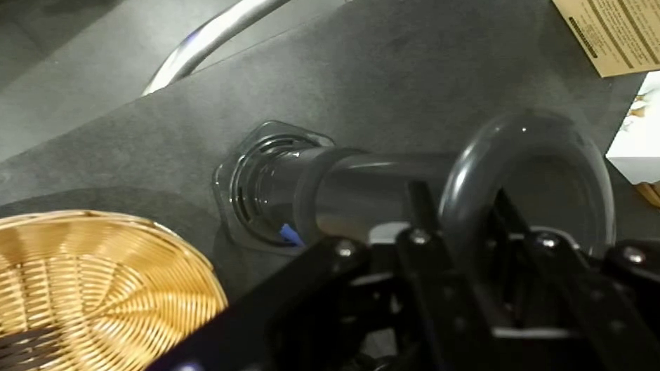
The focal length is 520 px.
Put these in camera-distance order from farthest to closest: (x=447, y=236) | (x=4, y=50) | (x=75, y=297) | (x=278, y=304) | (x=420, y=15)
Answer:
(x=4, y=50) → (x=420, y=15) → (x=75, y=297) → (x=447, y=236) → (x=278, y=304)

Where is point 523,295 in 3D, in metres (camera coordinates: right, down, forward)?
(0.047, 0.027, 0.122)

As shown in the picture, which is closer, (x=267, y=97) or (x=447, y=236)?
(x=447, y=236)

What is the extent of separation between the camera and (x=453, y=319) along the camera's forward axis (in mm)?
90

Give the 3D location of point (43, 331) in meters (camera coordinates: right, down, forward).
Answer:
(-0.175, 0.089, 0.333)

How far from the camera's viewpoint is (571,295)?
0.096 metres

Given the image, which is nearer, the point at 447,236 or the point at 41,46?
the point at 447,236

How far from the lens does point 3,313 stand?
0.326 meters

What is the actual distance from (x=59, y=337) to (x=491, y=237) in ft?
0.980

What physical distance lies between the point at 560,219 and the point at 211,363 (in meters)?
0.143

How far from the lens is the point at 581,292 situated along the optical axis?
0.097 m

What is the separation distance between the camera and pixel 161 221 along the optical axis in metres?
0.361

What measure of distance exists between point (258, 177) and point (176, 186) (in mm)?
56

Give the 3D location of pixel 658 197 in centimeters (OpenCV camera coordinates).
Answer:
(34.4, 1.3, 51.8)

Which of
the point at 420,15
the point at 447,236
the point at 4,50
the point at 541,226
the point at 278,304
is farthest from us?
the point at 4,50

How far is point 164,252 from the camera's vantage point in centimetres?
32.2

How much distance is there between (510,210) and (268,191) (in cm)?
21.5

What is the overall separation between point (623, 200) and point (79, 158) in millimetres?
507

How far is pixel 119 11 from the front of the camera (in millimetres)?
1089

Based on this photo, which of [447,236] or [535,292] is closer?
[535,292]

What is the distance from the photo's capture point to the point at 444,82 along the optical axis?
0.440 m

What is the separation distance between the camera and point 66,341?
339 millimetres

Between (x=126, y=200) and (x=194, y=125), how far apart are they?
67 mm
